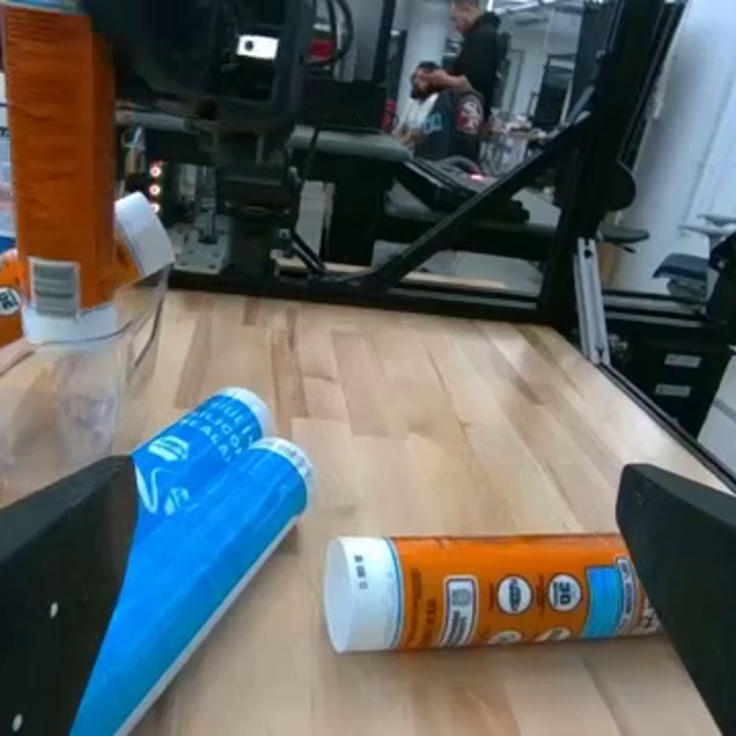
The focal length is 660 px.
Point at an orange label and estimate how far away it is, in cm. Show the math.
Location: (506, 589)
Edge pixels: (524, 536), (526, 640)
Size in pixels = sqrt((526 - 524)^2 + (640 - 536)^2) = 104 px
Real size: about 4.4 cm
Distance = focal length * real size / size in pixels = 660 * 4.4 / 104 = 27.9 cm
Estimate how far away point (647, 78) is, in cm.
68.8
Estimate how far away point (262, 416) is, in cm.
39.9
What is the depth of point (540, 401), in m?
0.565
